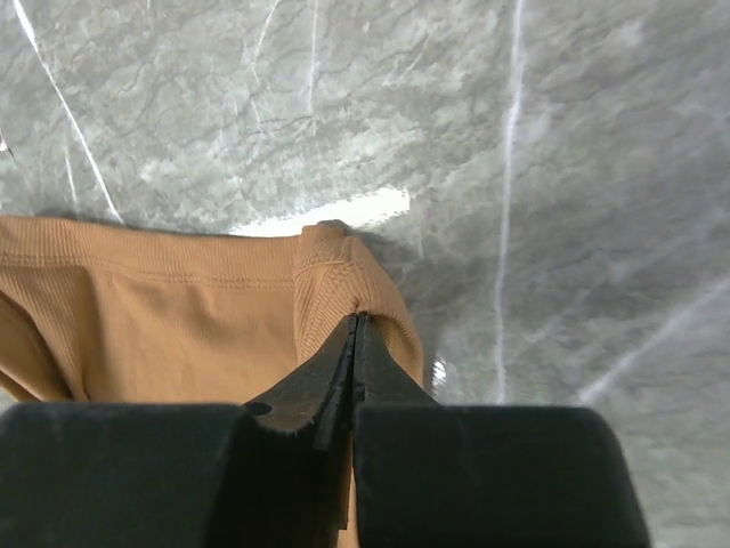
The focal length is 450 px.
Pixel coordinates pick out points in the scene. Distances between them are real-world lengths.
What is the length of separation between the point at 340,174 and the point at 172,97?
8.2 centimetres

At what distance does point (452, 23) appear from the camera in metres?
0.158

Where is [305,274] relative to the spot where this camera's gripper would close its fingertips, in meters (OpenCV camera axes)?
(-0.023, -0.017, 0.033)

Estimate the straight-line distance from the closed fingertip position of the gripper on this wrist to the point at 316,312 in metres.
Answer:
0.032

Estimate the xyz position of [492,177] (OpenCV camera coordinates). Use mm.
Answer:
(44, -35, 165)

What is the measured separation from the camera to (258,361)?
20.1 cm

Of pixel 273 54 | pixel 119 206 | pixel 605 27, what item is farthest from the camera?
pixel 119 206

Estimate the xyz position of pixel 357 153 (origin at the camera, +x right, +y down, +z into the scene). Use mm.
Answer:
(-6, -46, 176)

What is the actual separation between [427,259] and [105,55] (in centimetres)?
16.6

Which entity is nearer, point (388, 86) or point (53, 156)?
point (388, 86)

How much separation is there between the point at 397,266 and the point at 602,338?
8.3 cm

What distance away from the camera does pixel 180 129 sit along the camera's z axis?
0.193m

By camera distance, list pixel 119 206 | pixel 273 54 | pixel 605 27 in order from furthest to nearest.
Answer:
pixel 119 206
pixel 273 54
pixel 605 27

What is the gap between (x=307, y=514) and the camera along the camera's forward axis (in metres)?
0.061

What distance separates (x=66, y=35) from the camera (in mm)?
197

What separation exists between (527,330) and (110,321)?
7.73 inches

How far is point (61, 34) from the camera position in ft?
0.647

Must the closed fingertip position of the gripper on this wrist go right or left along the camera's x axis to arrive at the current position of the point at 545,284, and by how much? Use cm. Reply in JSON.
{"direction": "right", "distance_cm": 7.0}

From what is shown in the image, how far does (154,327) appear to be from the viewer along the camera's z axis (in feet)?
0.697

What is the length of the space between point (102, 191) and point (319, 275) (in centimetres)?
11.9

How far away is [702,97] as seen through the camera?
0.473 feet

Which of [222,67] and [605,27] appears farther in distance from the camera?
[222,67]

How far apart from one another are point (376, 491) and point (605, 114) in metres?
0.161

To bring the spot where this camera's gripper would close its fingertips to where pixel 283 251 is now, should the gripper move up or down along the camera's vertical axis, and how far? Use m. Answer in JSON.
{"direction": "up", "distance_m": 0.027}

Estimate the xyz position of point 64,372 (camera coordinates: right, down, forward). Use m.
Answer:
(-0.150, 0.049, 0.214)

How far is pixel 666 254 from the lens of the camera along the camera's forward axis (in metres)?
0.156

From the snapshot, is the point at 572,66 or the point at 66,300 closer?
the point at 572,66
